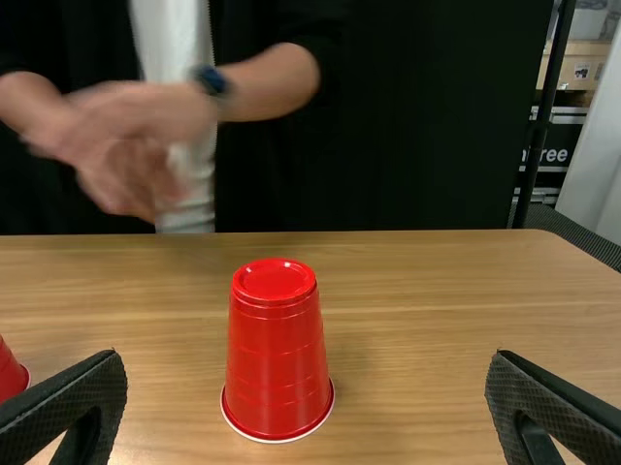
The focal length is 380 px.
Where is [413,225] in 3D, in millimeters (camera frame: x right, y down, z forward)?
(249, -20, 856)

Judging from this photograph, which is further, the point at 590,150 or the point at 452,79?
the point at 590,150

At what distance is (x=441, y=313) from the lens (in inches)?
16.91

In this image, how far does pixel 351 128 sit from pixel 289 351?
0.599 metres

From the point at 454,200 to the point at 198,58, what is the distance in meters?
0.603

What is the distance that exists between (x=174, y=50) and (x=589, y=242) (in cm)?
179.1

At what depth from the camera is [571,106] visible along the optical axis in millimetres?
2003

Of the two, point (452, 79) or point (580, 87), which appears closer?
point (452, 79)

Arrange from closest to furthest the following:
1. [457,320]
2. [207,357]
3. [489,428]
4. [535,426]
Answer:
[535,426], [489,428], [207,357], [457,320]

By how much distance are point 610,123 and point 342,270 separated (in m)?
2.049

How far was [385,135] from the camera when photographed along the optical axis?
0.782 metres

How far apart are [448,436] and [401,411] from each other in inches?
1.53

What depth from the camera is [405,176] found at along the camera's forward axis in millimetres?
818

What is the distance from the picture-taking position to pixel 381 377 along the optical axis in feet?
1.111

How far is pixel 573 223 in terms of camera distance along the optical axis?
1.809 m

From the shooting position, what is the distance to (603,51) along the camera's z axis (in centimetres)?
189.0

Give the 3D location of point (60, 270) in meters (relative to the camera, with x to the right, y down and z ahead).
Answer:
(-0.337, 0.051, 0.516)

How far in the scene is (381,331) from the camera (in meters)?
0.399

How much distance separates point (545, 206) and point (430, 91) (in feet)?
5.493

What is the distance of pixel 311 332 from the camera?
271 mm

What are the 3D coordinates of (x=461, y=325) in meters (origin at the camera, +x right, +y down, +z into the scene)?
(0.171, 0.100, 0.408)

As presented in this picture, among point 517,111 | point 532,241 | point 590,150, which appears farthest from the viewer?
point 590,150

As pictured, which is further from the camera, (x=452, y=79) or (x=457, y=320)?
(x=452, y=79)
